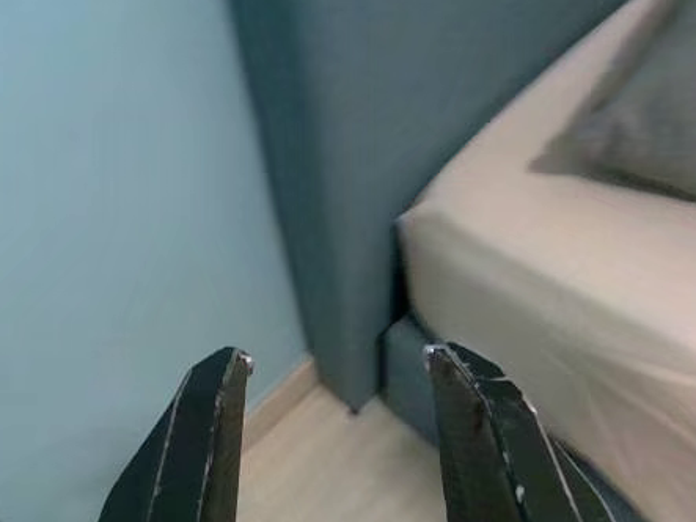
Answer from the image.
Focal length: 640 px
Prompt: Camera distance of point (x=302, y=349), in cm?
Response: 88.5 centimeters

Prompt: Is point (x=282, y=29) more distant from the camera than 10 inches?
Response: yes

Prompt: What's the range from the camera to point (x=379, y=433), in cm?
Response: 89.1 centimeters

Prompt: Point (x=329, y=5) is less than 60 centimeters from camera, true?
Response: yes

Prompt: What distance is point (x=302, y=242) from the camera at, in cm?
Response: 68.6 centimeters

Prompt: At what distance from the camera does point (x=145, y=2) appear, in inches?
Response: 17.5 inches

